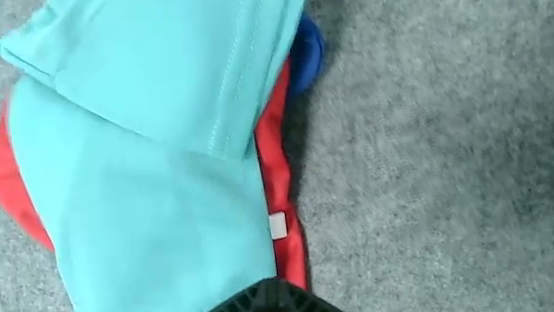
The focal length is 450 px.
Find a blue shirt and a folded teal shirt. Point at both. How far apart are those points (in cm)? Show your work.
Blue shirt: pixel (309, 49), depth ≈ 22.8 cm
Folded teal shirt: pixel (158, 194), depth ≈ 22.3 cm
Gap across the image ≈ 10.5 cm
Depth gap = 22.8 - 22.3 = 0.5 cm
Distance = sqrt(gap across the image^2 + depth gap^2) = sqrt(10.5^2 + 0.5^2) = 10.5 cm
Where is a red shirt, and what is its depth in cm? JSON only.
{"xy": [275, 188], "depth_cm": 24.0}
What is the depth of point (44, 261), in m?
0.32
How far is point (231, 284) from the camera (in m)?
0.24
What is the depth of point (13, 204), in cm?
29.2
